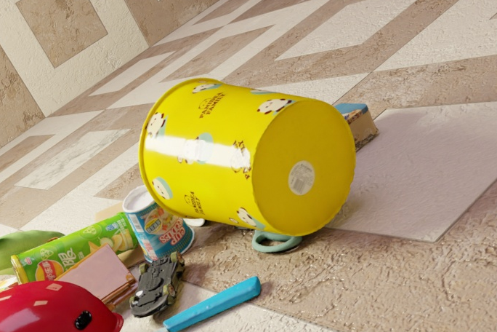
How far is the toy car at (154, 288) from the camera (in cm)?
100.5
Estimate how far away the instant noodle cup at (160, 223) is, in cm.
112.0
